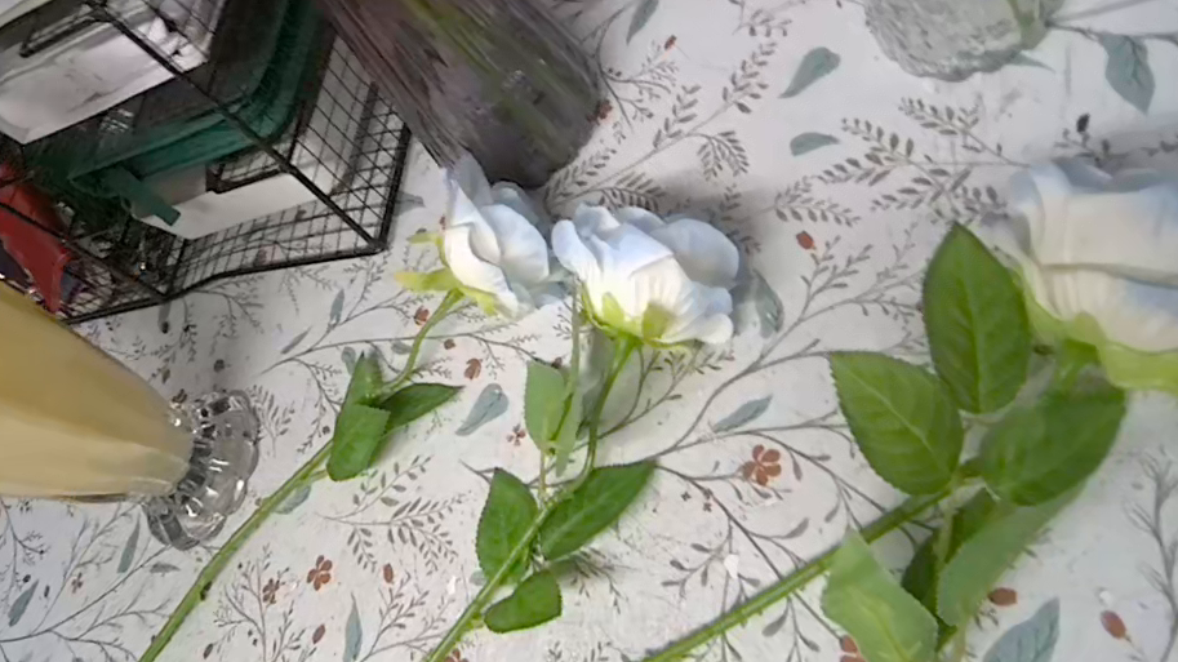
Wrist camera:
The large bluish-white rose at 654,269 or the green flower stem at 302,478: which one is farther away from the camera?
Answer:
The green flower stem
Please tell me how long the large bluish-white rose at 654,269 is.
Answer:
72mm
